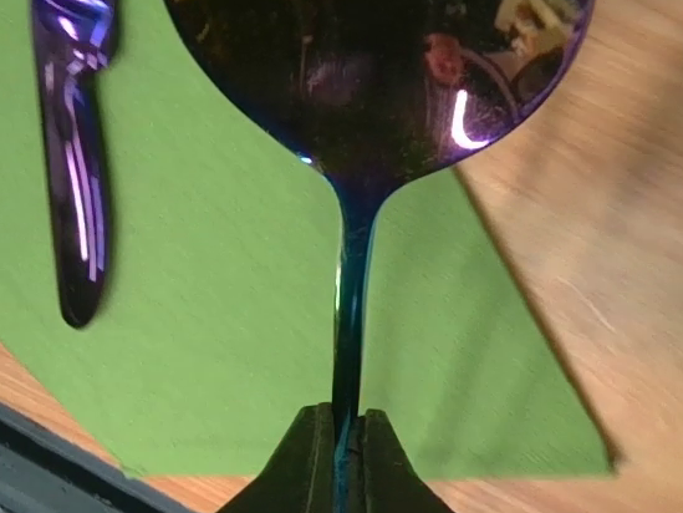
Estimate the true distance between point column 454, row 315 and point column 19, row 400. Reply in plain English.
Just about 21.4 cm.

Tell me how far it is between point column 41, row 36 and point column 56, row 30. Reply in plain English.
Somewhere around 0.5 cm.

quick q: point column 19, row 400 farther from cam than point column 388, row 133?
Yes

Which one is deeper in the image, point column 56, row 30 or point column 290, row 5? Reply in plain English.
It's point column 56, row 30.

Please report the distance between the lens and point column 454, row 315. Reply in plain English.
The camera is 17.6 cm from point column 454, row 315.

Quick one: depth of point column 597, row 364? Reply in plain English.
Around 16.7 cm.

